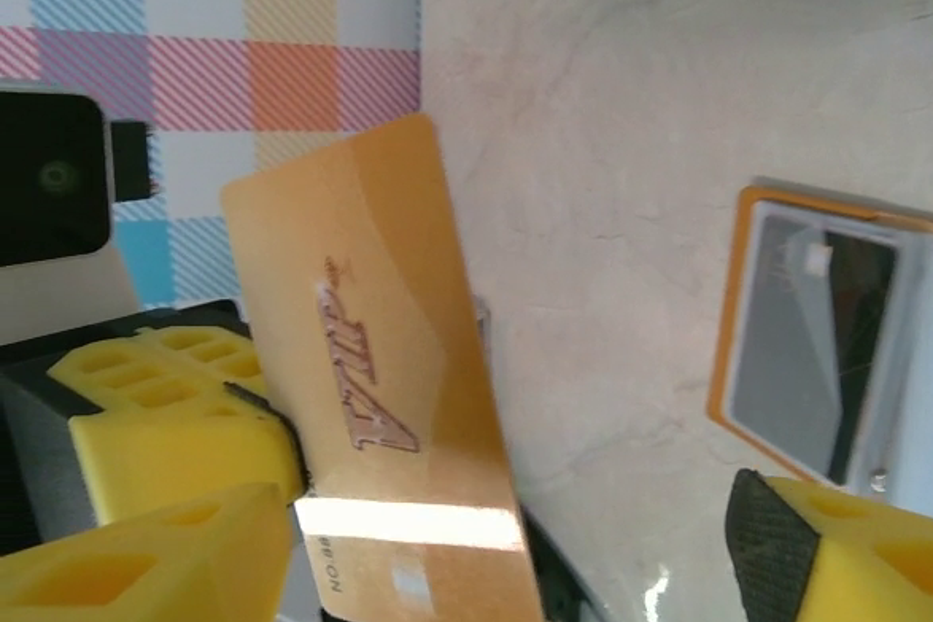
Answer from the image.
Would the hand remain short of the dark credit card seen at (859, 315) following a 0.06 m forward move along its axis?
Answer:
Yes.
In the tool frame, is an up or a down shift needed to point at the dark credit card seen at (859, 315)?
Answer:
Go down.
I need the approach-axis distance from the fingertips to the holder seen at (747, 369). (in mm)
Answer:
141 mm more.
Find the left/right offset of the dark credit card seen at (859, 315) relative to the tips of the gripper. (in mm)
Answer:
That's 115 mm to the right.
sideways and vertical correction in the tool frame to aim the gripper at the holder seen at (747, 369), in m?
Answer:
Move the gripper 0.097 m to the right and 0.072 m down.
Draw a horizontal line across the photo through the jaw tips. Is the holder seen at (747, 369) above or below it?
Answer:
In the photo, the holder seen at (747, 369) is above the jaw tips.
